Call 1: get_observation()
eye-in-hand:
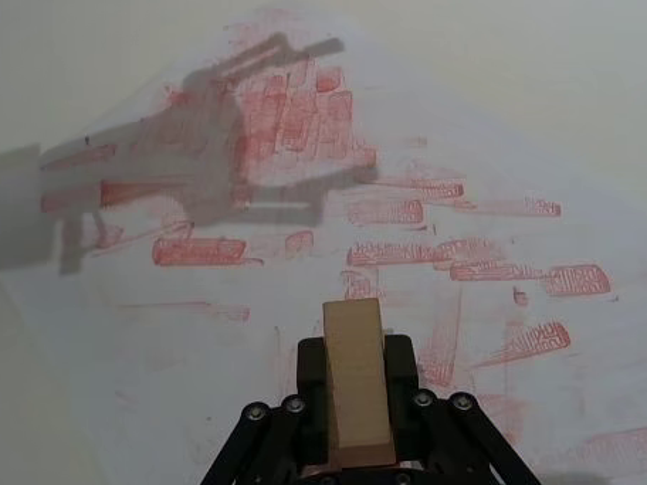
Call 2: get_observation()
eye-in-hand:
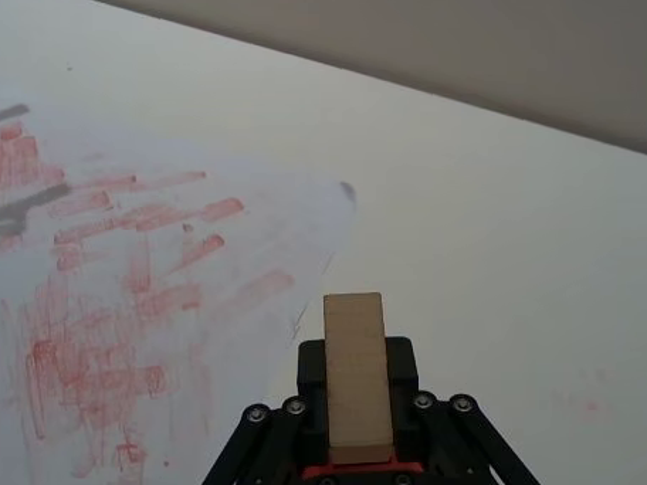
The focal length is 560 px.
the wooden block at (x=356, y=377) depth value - 15 centimetres
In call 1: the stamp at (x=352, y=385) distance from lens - 15 centimetres
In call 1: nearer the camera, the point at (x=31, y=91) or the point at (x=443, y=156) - the point at (x=443, y=156)
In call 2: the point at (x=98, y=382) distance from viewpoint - 23 centimetres
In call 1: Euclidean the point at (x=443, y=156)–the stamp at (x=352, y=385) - 10 centimetres
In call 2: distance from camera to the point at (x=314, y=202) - 28 centimetres
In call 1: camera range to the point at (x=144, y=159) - 25 centimetres
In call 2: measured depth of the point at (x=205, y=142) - 31 centimetres
